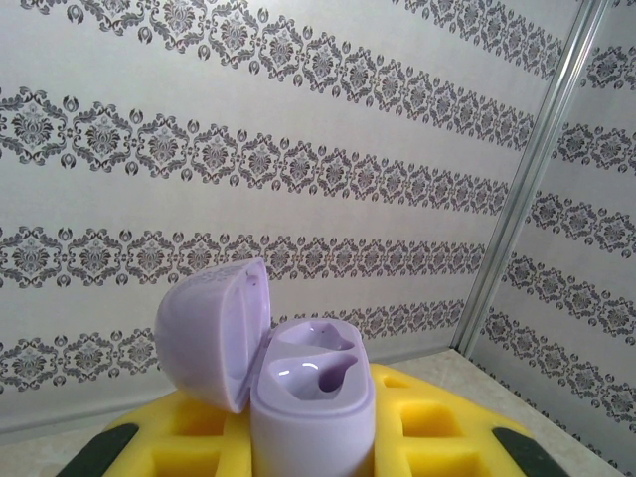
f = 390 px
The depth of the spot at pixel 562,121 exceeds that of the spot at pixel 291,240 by 0.17 m.
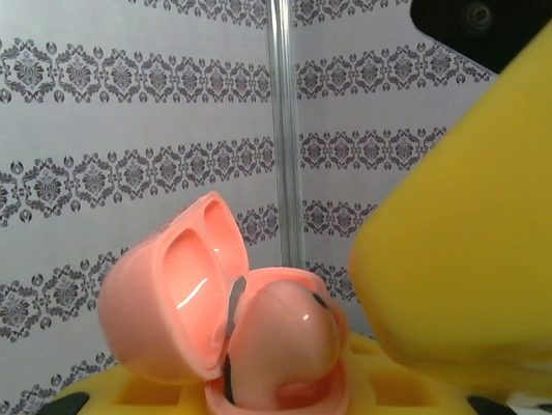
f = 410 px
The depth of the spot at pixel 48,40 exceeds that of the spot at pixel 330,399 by 0.41 m.
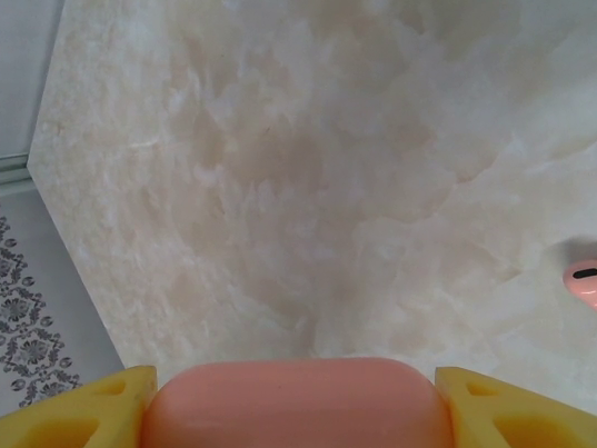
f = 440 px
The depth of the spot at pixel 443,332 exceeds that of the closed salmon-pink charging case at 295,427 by 0.14 m.
